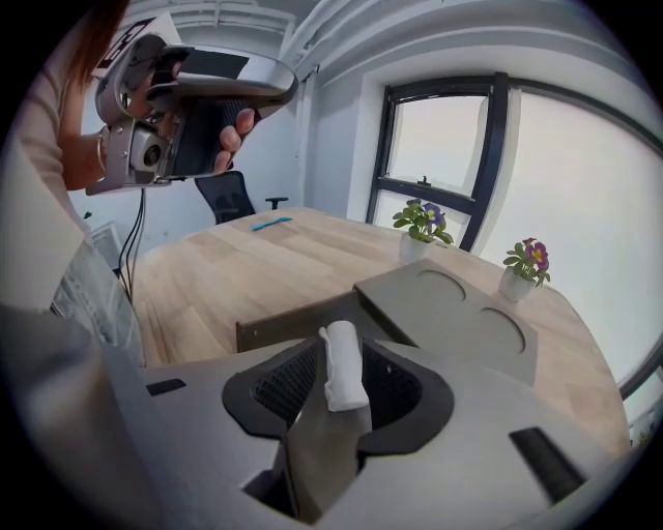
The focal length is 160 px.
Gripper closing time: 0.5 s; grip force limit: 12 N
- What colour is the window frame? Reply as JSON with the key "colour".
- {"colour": "black"}
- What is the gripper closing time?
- 0.5 s
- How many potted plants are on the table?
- There are two potted plants on the table.
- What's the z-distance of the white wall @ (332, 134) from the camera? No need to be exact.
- It's 48 in away.
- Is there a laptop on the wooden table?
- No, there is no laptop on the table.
